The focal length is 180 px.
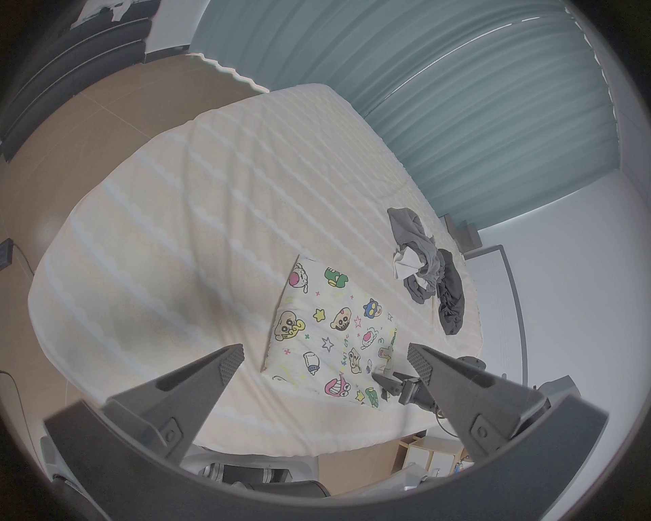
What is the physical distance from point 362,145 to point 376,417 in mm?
1008

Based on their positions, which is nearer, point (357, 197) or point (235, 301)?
point (235, 301)

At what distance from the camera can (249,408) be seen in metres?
0.191

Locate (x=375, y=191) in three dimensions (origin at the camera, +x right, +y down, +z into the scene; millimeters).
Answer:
(190, -263, 630)

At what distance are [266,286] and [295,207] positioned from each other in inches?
7.17

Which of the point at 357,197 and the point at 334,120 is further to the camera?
the point at 334,120

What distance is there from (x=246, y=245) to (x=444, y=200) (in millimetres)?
1869

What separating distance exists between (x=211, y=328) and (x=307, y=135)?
22.36 inches

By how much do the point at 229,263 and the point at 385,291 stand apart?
1.300ft

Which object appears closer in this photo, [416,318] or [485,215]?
[416,318]

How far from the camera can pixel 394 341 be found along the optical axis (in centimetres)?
44.5

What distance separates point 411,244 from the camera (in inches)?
22.48

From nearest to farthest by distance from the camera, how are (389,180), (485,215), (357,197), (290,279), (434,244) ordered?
(290,279), (357,197), (434,244), (389,180), (485,215)

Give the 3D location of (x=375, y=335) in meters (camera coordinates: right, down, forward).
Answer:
(0.115, 0.170, 0.375)

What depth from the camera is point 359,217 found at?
19.81 inches

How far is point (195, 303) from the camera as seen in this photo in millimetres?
197

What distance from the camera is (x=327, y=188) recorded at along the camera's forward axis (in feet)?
1.477

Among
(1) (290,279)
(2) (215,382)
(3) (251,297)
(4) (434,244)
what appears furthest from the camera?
(4) (434,244)

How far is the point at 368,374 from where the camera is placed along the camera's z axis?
1.042 ft

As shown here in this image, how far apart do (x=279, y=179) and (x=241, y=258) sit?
201 mm

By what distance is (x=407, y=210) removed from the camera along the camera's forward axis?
60.2cm

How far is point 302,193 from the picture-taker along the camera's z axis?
15.18 inches

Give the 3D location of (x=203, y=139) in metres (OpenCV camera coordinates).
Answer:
(-0.242, -0.240, 0.261)
